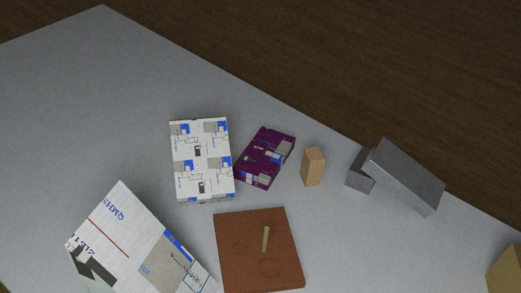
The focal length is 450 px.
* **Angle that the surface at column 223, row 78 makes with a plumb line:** 90 deg
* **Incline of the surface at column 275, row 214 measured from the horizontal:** 0 deg
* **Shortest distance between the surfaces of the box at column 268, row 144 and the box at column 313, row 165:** 31mm
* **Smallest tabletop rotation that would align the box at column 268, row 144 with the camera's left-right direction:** 65 deg
